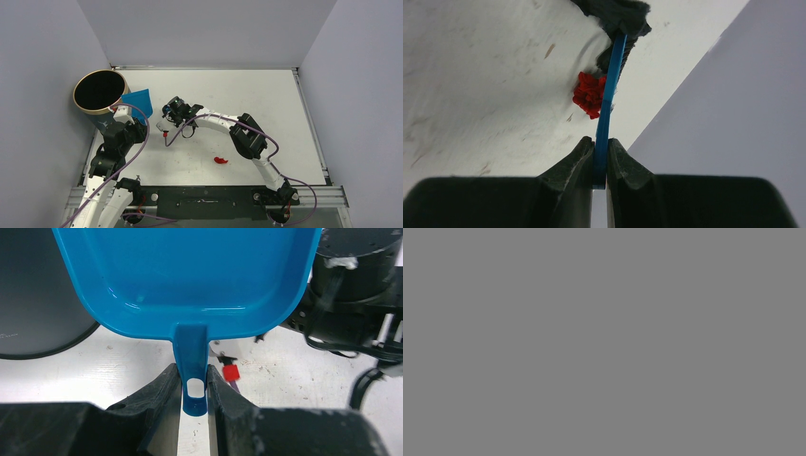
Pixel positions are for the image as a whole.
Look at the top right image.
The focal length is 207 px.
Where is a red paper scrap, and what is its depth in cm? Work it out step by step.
Pixel: (589, 94)
Endpoints: (585, 111), (591, 74)
Size in pixels = sqrt((591 - 585)^2 + (111 - 74)^2) = 37 px
Physical size: about 3.5 cm
Distance = focal length * physical size / size in pixels = 207 * 3.5 / 37 = 19.6 cm
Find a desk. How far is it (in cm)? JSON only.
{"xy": [474, 71], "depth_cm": 12.1}
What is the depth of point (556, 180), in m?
0.07
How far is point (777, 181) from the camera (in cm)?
37.1
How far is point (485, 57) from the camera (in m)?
0.12
